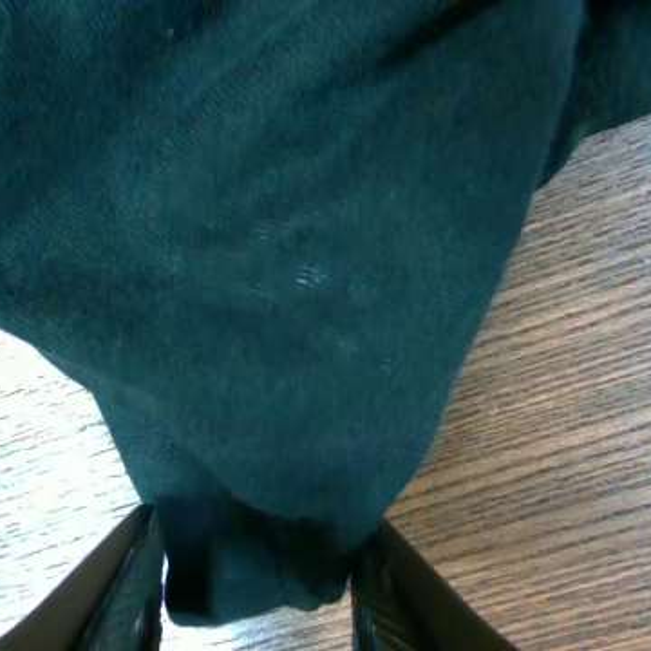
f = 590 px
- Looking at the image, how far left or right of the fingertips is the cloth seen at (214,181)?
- Left 0.5 cm.
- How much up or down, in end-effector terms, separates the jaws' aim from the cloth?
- Up 5.5 cm.
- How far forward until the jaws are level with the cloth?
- 0.6 cm.
